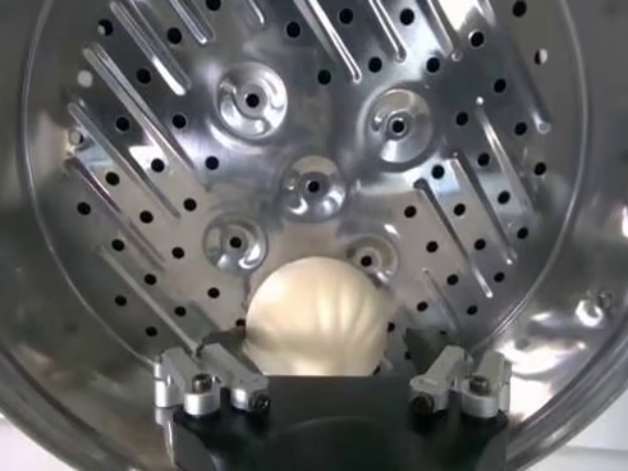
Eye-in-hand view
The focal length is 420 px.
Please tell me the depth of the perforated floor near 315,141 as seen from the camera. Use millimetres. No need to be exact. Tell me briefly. That's 209 millimeters.
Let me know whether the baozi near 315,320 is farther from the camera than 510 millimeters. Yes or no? No
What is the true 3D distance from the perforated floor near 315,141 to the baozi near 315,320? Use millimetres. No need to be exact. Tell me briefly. approx 94 millimeters
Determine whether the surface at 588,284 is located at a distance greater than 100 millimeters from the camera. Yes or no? Yes
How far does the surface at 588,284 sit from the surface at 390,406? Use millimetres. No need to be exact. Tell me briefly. About 129 millimeters apart.
